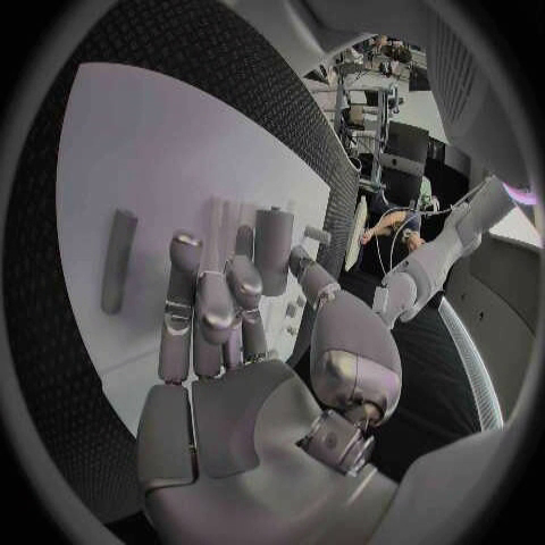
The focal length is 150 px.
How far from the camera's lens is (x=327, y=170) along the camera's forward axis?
278mm

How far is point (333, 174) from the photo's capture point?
1.008 ft

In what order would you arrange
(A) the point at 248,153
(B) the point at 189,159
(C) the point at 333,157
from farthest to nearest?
(C) the point at 333,157
(A) the point at 248,153
(B) the point at 189,159

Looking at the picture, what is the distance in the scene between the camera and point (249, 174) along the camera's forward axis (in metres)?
0.136

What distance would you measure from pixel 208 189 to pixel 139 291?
3.27 inches

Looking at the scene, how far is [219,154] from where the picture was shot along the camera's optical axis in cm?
10.7

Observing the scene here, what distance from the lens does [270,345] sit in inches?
11.26

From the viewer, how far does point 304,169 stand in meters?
0.208

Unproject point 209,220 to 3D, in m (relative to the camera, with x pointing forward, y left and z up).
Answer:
(0.119, 0.050, 0.034)

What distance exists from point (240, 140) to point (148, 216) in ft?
0.304

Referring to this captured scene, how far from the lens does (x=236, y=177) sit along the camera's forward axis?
126 mm

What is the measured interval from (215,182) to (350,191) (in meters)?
0.508

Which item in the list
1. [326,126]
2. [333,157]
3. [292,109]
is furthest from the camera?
[333,157]

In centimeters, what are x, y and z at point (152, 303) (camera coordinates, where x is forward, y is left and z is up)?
(9.8, 9.1, -2.0)

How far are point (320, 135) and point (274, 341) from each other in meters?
0.325

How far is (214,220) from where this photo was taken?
0.123m

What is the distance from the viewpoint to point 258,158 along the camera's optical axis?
137mm

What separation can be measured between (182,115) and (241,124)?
55 millimetres

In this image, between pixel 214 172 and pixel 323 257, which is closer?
pixel 214 172

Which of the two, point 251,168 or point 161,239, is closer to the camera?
point 161,239

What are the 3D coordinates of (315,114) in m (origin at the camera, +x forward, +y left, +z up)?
(0.192, -0.076, 0.208)

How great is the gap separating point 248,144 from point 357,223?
131.2cm
